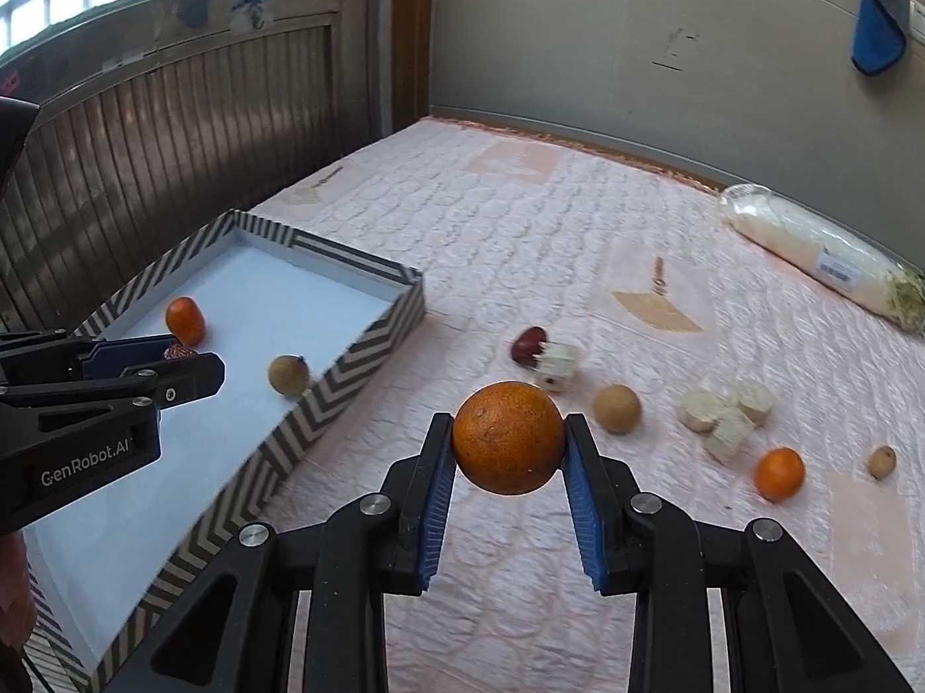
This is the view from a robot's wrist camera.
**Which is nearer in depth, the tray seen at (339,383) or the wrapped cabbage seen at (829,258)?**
Looks like the tray.

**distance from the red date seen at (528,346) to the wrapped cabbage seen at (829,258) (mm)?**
Looks like 366 millimeters.

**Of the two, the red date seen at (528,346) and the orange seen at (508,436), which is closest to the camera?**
The orange, I think.

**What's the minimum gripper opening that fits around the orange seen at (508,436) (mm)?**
Close to 31 millimeters.

